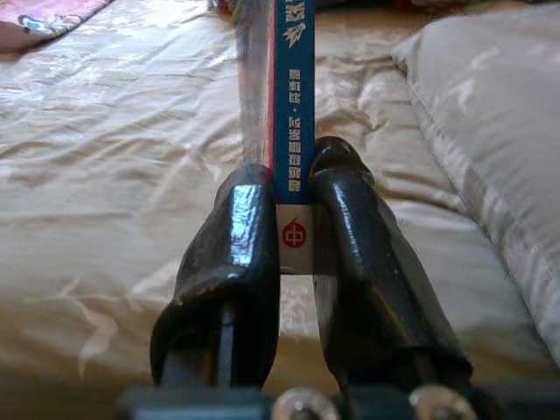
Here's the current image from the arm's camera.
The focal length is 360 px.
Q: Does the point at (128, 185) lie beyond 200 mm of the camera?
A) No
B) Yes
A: B) Yes
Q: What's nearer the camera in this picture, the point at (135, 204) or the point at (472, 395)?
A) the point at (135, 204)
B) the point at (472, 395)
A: B) the point at (472, 395)
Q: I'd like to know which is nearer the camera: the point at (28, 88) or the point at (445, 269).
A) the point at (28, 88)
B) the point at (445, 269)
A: B) the point at (445, 269)
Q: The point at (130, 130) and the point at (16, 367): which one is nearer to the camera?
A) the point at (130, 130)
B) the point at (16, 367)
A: B) the point at (16, 367)
